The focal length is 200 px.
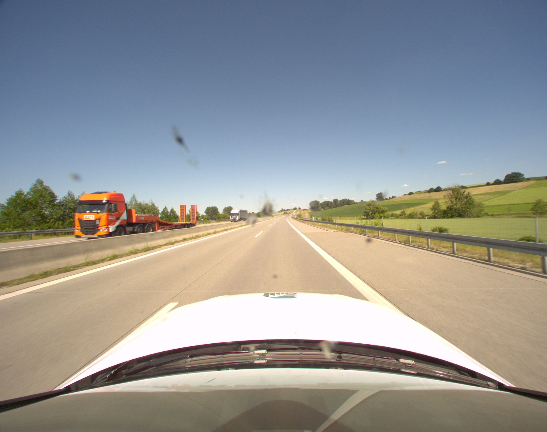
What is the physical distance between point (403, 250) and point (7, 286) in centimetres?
1231

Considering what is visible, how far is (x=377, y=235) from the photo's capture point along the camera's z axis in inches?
555

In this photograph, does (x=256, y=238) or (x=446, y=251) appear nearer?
(x=446, y=251)

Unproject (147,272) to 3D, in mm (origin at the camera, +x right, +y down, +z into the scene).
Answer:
(-3691, 1603, 5812)

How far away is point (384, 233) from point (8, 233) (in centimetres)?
2847

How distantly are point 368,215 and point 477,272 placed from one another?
982 inches

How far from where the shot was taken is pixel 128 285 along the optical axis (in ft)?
15.1

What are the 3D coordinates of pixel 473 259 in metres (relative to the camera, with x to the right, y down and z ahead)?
(6.46, 1.46, 6.76)

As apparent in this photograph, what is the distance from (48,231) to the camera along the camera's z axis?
18.2 metres

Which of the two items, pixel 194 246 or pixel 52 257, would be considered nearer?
pixel 52 257

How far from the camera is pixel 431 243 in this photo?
33.7 ft

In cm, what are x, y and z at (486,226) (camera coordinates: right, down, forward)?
(7663, 410, 7491)

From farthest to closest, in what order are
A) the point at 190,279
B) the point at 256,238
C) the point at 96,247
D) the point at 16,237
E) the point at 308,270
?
1. the point at 16,237
2. the point at 256,238
3. the point at 96,247
4. the point at 308,270
5. the point at 190,279

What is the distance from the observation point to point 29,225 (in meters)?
20.3

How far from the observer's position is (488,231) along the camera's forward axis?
59.1 metres

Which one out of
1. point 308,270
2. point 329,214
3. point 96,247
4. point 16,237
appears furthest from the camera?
point 329,214

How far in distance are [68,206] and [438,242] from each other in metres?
35.2

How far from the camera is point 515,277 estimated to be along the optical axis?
16.0ft

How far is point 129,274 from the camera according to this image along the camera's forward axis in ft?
18.4

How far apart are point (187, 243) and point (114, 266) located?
18.6ft

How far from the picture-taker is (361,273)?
5400mm

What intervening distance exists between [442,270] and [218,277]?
5.95 metres
